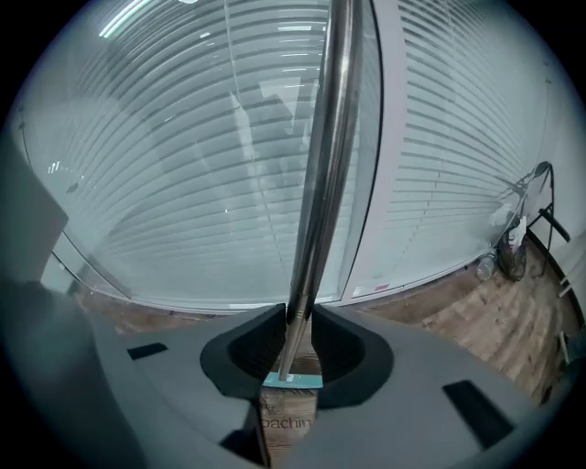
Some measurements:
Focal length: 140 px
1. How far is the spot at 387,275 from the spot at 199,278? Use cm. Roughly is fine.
About 55 cm apart.
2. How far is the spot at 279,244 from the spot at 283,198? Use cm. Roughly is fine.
About 9 cm apart.
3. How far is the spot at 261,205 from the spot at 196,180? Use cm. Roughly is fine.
About 11 cm apart.
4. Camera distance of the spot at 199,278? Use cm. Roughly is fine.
That's 33 cm.
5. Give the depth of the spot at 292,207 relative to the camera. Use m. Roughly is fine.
About 0.22 m from the camera.
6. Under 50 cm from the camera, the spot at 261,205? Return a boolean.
True
